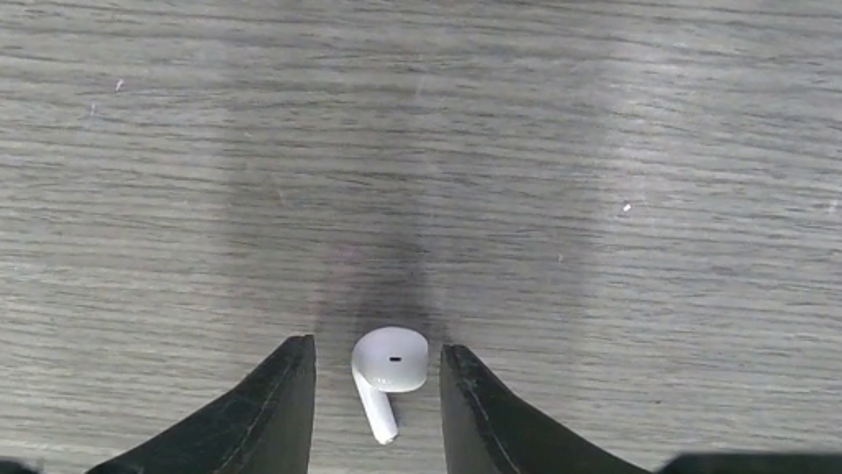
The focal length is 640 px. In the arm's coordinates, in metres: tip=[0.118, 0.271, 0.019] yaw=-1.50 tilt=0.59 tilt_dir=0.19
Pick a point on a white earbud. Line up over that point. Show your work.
White earbud: pixel (389, 368)
Going straight down, the gripper lands at: (375, 361)
Gap right in the image ≈ 0.003 m
Gap up in the image ≈ 0.001 m
Image right, in the arm's axes = (cos(yaw), sin(yaw)) = (cos(-1.50), sin(-1.50)) = (0.071, -0.997)
Image up, in the arm's axes = (-sin(yaw), cos(yaw)) = (0.997, 0.071)
Move = gap right × image right + gap up × image up = 0.003 × (0.071, -0.997) + 0.001 × (0.997, 0.071) = (0.001, -0.003) m
New position = tip + move = (0.118, 0.271) + (0.001, -0.003) = (0.119, 0.268) m
Distance to move = √(0.001² + (-0.003)²) = 0.003 m
Lined up before the move (within 0.02 m)? 0.003 < 0.02, so yes
